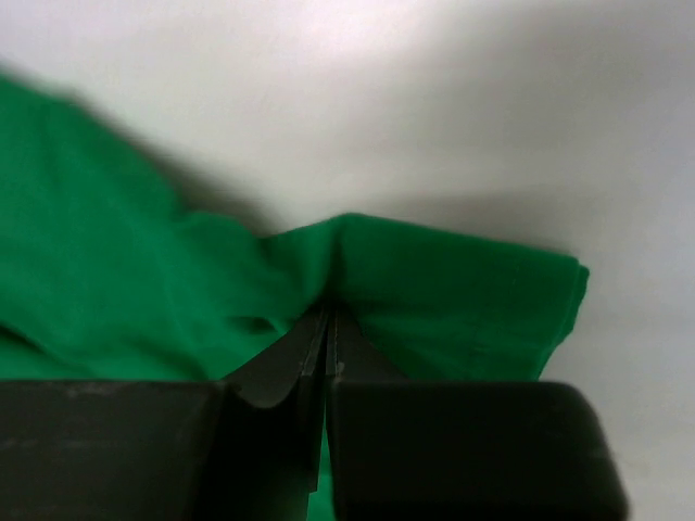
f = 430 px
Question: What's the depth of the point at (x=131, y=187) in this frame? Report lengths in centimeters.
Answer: 13.1

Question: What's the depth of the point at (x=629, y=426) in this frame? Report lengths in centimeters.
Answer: 14.8

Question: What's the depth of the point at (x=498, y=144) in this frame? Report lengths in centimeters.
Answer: 10.8

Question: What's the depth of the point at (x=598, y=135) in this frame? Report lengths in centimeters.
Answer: 10.1

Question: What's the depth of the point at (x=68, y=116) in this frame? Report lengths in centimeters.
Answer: 12.8

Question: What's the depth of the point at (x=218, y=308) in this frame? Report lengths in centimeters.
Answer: 13.9

